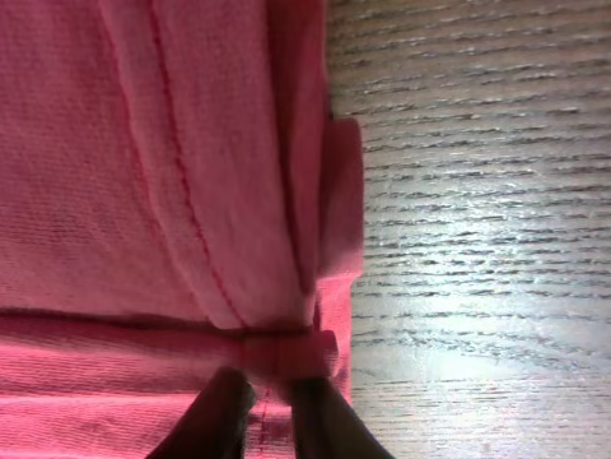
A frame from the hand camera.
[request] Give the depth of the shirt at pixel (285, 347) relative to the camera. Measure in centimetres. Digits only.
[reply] 8
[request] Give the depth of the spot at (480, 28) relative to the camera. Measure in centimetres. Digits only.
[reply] 6
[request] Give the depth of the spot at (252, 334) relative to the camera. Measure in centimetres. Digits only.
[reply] 9
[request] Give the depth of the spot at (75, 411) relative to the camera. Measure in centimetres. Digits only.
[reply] 10
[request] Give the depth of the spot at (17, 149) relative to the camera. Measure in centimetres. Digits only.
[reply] 7
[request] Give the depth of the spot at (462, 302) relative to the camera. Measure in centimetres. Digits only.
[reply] 9
